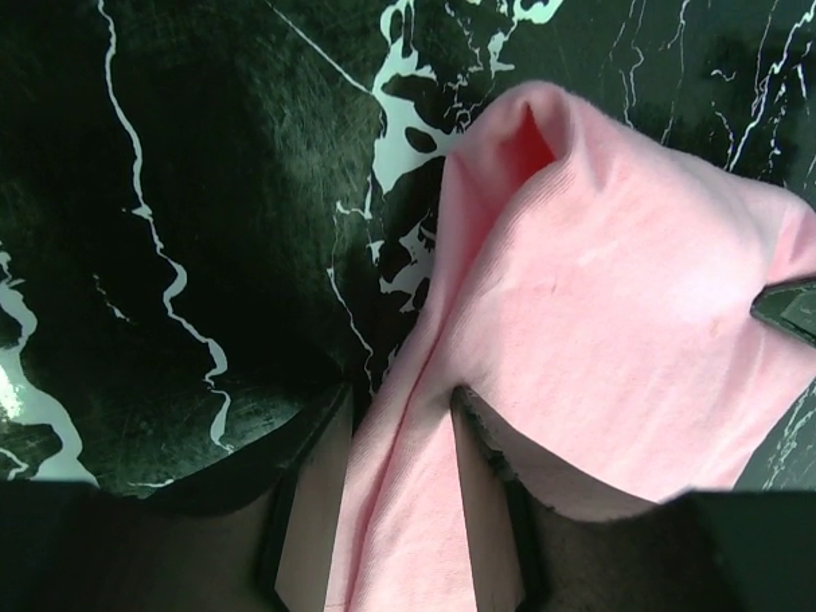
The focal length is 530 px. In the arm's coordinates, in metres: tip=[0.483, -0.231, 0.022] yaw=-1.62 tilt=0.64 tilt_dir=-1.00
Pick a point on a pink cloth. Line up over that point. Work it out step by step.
Pink cloth: at (604, 261)
Going straight down, the gripper lands at: (397, 395)
Gap right in the image ≈ 0.073 m
Gap up in the image ≈ 0.029 m
Image right, in the arm's axes = (cos(yaw), sin(yaw)) = (cos(-1.62), sin(-1.62)) = (-0.049, -0.999)
Image up, in the arm's axes = (-sin(yaw), cos(yaw)) = (0.999, -0.049)
Move = gap right * image right + gap up * image up = 0.073 * (-0.049, -0.999) + 0.029 * (0.999, -0.049) = (0.025, -0.074) m
Goal = tip + move = (0.483, -0.231) + (0.025, -0.074) = (0.508, -0.305) m
Length of the move = sqrt(0.025^2 + (-0.074)^2) = 0.078 m
Lined up already (within 0.02 m)? 0.078 >= 0.02, so no
